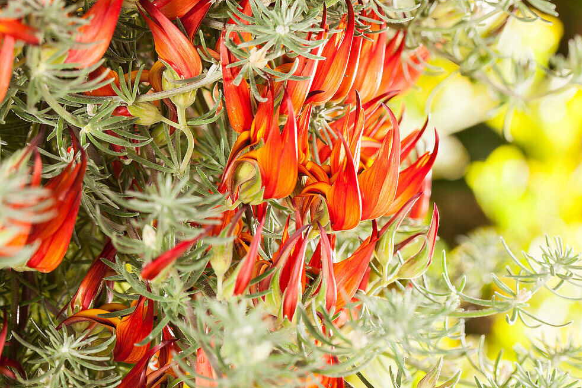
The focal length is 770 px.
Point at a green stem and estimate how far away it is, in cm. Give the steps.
Position in the image: (189, 140)
Edges: (183, 108), (184, 174)
Size in pixels = sqrt((184 - 183)**2 + (174 - 108)**2) = 66 px
Physical size ~ 1.9 cm
Depth = focal length * physical size / size in pixels = 770 * 1.9 / 66 = 22.2 cm
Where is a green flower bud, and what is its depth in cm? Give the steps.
Position in the image: (171, 85)
Edges: (163, 63), (188, 106)
Size in pixels = sqrt((188 - 163)**2 + (106 - 63)**2) = 50 px
Physical size ~ 1.4 cm
Depth = focal length * physical size / size in pixels = 770 * 1.4 / 50 = 21.6 cm
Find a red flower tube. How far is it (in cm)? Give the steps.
Position in the image: (63, 215)
Edges: (41, 271), (76, 138)
Size in pixels = sqrt((76 - 41)**2 + (271 - 138)**2) = 138 px
Physical size ~ 3.4 cm
Depth = focal length * physical size / size in pixels = 770 * 3.4 / 138 = 19.0 cm
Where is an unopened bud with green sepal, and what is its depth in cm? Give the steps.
Position in the image: (422, 253)
Edges: (408, 278), (438, 212)
Size in pixels = sqrt((438 - 408)**2 + (278 - 212)**2) = 72 px
Physical size ~ 2.1 cm
Depth = focal length * physical size / size in pixels = 770 * 2.1 / 72 = 22.5 cm
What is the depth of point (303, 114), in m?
0.213
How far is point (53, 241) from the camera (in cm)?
19.2
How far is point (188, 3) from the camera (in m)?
0.214
